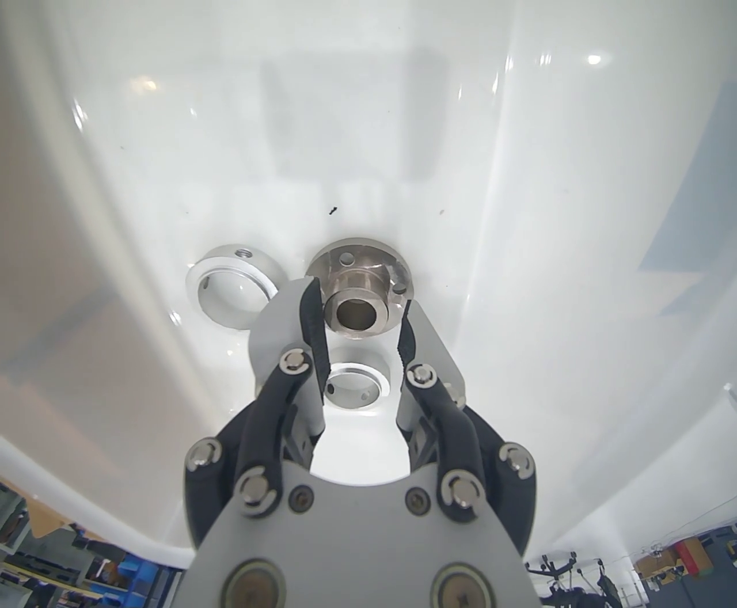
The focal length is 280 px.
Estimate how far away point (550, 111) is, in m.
0.10
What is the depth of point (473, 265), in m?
0.14
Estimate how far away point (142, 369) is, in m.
0.17
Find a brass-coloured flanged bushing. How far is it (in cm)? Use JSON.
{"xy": [360, 288], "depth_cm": 12.0}
